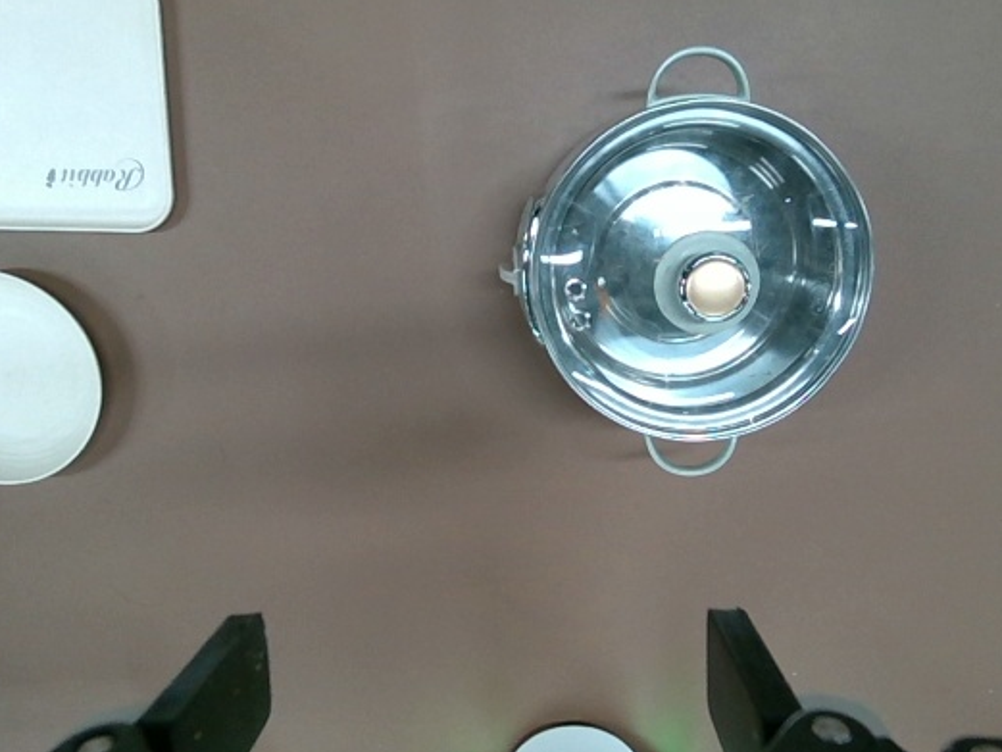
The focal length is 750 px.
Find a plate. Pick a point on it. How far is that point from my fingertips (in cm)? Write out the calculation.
Where the fingertips would meet: at (488, 624), depth ≈ 16.4 cm
Plate: at (8, 374), depth ≈ 68.3 cm
Forward = object depth - fingertip depth = 68.3 - 16.4 = 51.9 cm
Right of the fingertips ≈ -47.9 cm
Down from the fingertips ≈ -4.0 cm
Straight-line distance = sqrt(forward^2 + right^2 + down^2) = sqrt(51.9^2 + (-47.9)^2 + (-4.0)^2) = 70.7 cm
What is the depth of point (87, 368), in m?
0.673
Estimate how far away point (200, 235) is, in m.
0.656
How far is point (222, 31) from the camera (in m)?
0.619
